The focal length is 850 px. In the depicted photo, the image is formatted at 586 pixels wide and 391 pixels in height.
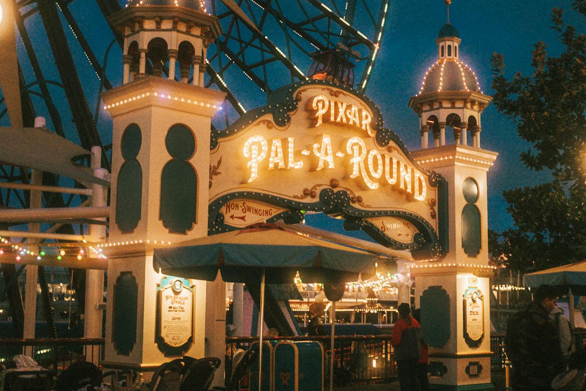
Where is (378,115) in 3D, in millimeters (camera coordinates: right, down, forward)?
(1602, -1490, 15787)

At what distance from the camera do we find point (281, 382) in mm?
14440

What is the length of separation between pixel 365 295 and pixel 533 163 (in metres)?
37.7

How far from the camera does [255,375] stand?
48.7 feet

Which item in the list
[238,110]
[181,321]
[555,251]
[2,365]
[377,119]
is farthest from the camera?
[238,110]

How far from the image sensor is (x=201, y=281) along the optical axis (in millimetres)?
12375

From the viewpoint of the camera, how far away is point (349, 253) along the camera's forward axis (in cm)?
1019

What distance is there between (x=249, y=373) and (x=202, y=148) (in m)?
4.56

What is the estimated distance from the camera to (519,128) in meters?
23.3

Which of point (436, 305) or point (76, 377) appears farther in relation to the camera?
point (436, 305)

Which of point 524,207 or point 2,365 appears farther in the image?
point 524,207

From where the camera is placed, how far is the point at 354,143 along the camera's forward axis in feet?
49.3

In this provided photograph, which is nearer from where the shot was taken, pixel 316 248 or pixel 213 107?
pixel 316 248

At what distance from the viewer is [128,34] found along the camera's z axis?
1313cm

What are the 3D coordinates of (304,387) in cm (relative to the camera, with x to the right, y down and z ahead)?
(20, 323, 1429)

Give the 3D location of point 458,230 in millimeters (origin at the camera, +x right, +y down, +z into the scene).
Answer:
(3293, 686, 16734)

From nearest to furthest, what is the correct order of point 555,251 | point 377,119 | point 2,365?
point 2,365 → point 377,119 → point 555,251

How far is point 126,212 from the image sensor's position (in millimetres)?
12309

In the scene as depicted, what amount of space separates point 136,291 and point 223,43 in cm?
1747

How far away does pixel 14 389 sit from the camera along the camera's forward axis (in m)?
8.19

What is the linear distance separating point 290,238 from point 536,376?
335cm

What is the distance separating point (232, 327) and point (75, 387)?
15472 millimetres

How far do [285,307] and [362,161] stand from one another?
37.8 feet
